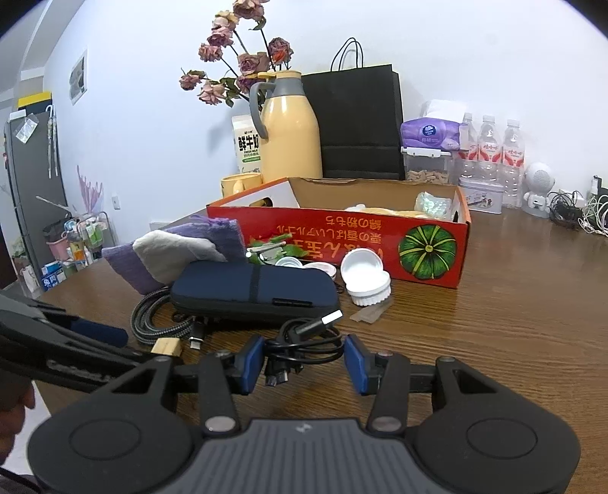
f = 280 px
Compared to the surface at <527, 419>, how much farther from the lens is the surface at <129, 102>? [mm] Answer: Approx. 974 mm
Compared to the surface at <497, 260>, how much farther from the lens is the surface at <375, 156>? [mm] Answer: Approx. 291 mm
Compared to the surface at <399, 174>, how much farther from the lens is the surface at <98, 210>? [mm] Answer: Approx. 959 mm
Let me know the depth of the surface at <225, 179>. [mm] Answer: Approx. 631 mm
